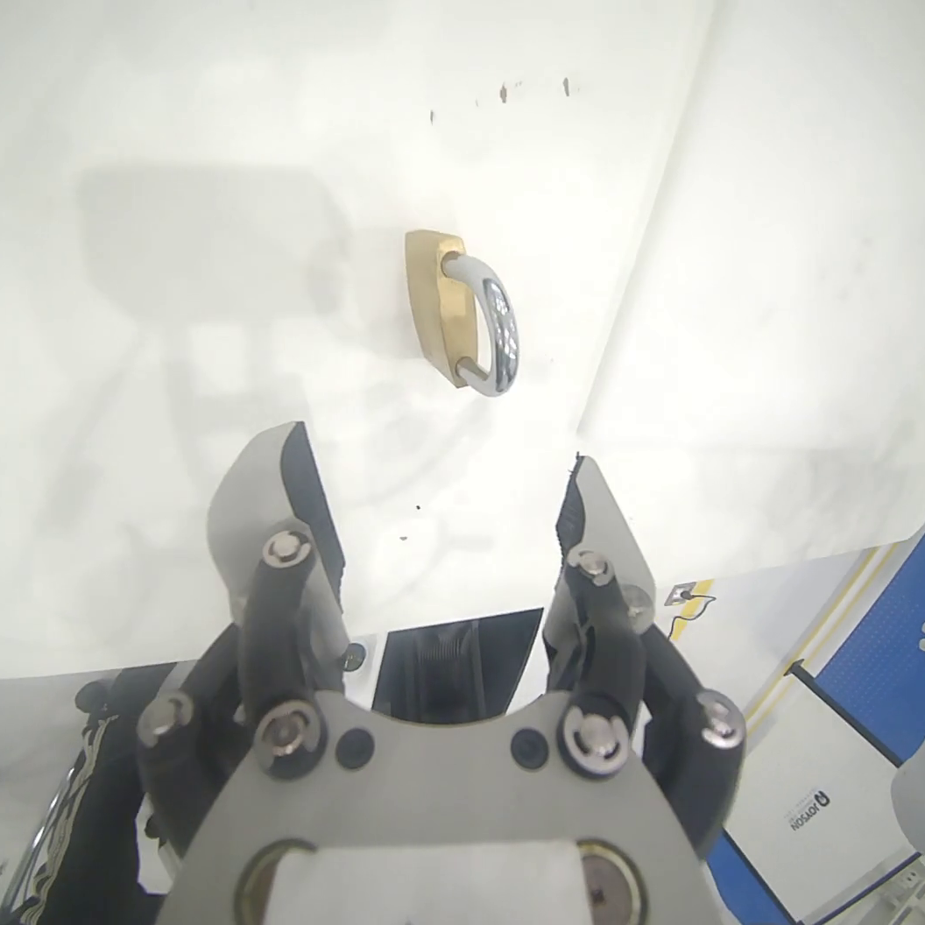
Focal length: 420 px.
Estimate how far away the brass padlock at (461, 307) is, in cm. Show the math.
Actual size ≈ 4.7 cm
Edges: (446, 233), (480, 394)
Size in the image = sqrt((480 - 446)^2 + (394 - 233)^2) = 165 px
Distance = focal length * actual size / size in the image = 420 * 4.7 / 165 = 12.0 cm
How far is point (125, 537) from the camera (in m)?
0.159
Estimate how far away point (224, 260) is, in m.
0.125
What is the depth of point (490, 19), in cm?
11.6
